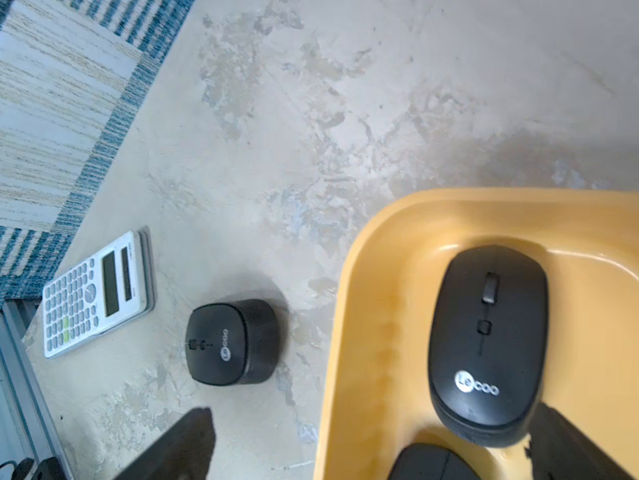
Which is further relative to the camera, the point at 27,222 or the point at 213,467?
the point at 27,222

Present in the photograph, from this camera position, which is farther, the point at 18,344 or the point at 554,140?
the point at 18,344

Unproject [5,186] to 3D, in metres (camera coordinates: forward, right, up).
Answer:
(0.450, -0.350, 0.057)

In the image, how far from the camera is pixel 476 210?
0.512 ft

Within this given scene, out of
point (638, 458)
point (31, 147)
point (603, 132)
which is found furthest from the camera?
point (31, 147)

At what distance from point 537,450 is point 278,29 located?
0.342 m

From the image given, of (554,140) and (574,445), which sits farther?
(554,140)

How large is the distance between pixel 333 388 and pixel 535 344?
102mm

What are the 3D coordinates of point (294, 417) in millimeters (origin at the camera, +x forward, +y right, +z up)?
(262, -16, -123)

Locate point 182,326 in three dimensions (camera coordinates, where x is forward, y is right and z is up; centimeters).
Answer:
(33.8, -12.2, -7.3)

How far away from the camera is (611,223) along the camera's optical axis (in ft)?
0.426

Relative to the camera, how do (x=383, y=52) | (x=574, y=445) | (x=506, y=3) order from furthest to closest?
(x=383, y=52) > (x=506, y=3) > (x=574, y=445)

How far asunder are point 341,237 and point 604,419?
185 millimetres

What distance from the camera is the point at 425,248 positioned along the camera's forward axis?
0.670 feet

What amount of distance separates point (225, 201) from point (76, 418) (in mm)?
278

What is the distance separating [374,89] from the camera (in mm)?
260

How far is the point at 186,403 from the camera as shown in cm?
32.2

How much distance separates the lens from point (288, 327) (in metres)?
0.275

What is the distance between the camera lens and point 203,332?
29.3 cm

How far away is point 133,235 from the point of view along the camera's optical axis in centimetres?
37.0

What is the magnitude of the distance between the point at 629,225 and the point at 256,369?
23.6cm

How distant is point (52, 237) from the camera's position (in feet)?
1.694

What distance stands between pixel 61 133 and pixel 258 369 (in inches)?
14.76
